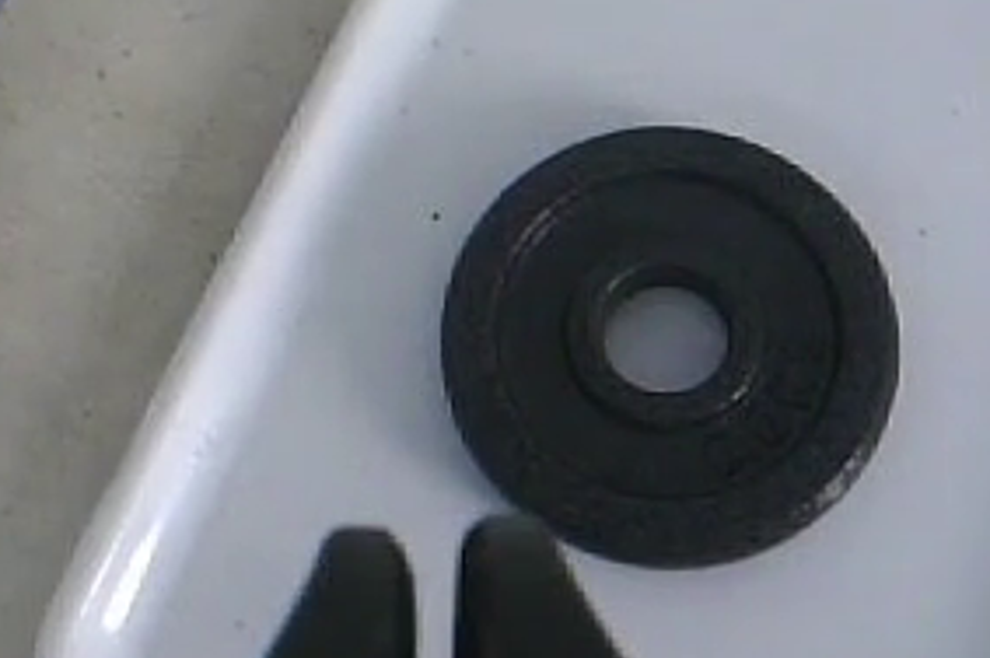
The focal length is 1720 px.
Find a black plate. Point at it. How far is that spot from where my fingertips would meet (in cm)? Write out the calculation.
Where the fingertips would meet: at (432, 643), depth ≈ 12.0 cm
Black plate: at (778, 379), depth ≈ 35.0 cm
Ahead = object depth - fingertip depth = 35.0 - 12.0 = 23.0 cm
Right of the fingertips ≈ 6.9 cm
Down from the fingertips ≈ 0.8 cm
Distance = √(ahead² + right² + down²) = √(23.0² + 6.9² + 0.8²) = 24.0 cm
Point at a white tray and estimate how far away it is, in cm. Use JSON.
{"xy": [900, 12], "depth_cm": 39.3}
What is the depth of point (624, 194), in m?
0.372
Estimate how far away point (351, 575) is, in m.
0.106
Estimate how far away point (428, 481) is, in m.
0.363
